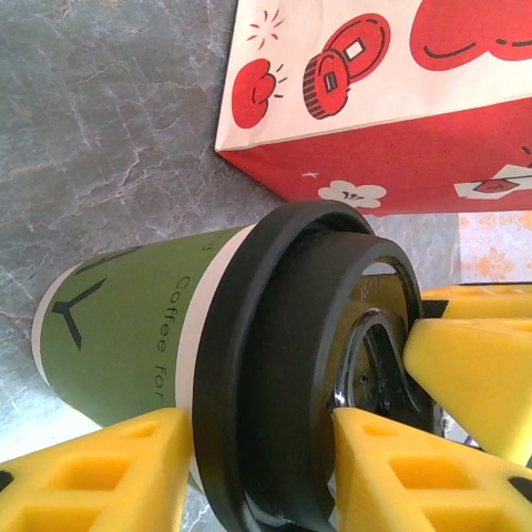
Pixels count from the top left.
**For the bag located at (433, 144) to come late in a sideways sweep across the picture, which side should the sweep start on, left or right?
a: right
b: left**
b

**If the camera pans right, does the coffee located at (141, 333) leave the frame later or earlier than whatever is at the centre right now?
a: earlier
b: later**
a

